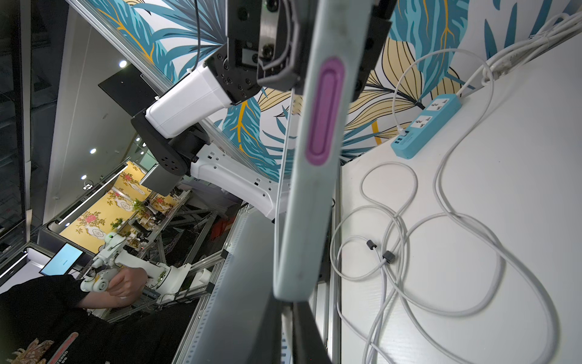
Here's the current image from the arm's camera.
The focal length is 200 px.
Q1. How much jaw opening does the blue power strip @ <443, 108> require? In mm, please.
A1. It's about 53 millimeters across.

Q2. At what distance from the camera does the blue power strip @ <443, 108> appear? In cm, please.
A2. About 44.5 centimeters from the camera.

